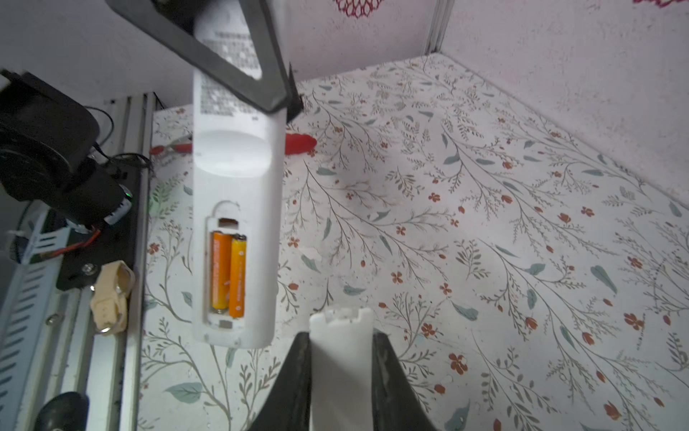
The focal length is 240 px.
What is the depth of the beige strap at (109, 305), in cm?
23.7
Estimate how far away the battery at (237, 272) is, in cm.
12.9
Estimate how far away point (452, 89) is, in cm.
54.0
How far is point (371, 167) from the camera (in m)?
0.39
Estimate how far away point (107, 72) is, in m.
0.47
